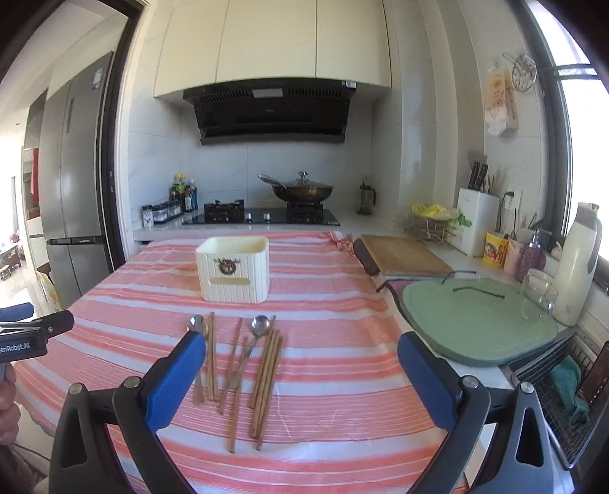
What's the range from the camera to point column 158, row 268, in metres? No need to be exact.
0.68 metres
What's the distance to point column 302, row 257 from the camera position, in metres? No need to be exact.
0.80 metres
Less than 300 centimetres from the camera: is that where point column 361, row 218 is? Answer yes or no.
yes
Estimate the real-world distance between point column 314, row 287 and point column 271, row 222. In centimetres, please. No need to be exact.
52 centimetres
